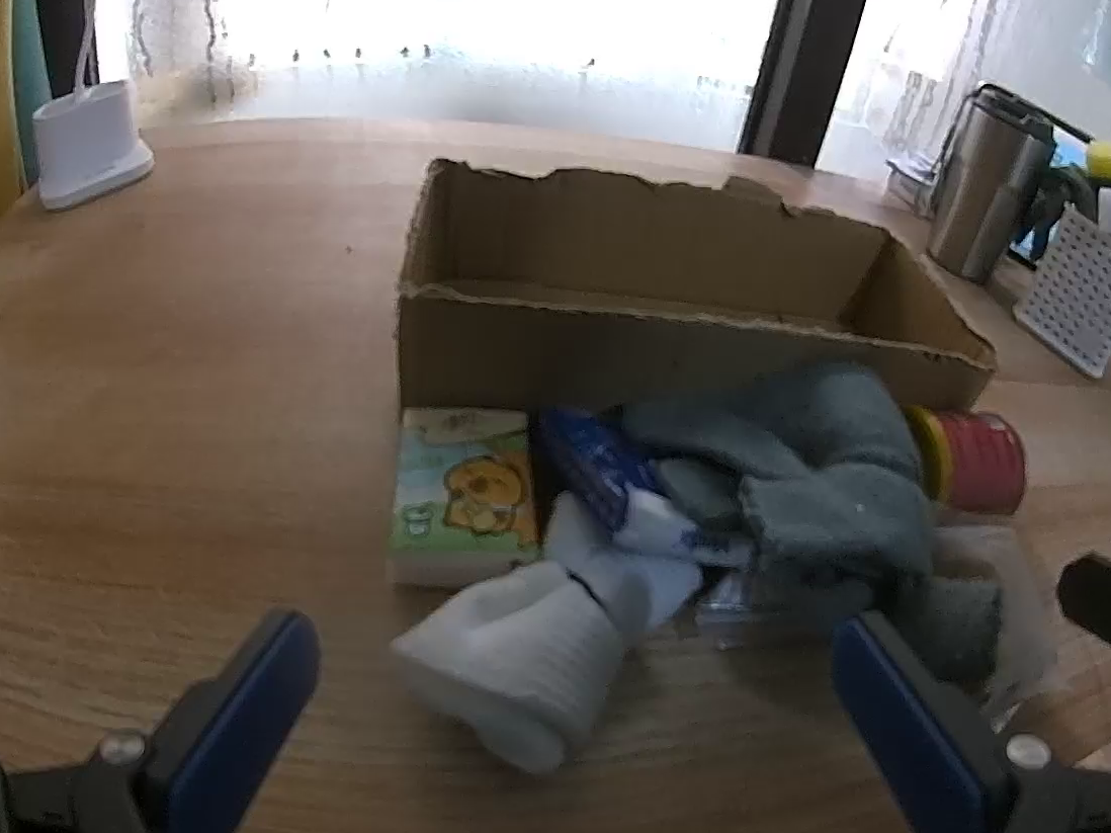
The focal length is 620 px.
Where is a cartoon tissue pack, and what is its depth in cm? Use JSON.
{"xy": [462, 499], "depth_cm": 19.6}
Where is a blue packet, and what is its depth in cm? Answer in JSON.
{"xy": [604, 464], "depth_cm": 19.4}
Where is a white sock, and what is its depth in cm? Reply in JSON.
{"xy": [533, 661], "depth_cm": 15.5}
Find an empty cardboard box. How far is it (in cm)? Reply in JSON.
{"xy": [675, 317], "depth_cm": 20.3}
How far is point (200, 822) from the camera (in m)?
0.06
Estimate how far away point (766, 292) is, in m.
0.34
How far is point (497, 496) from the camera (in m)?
0.20
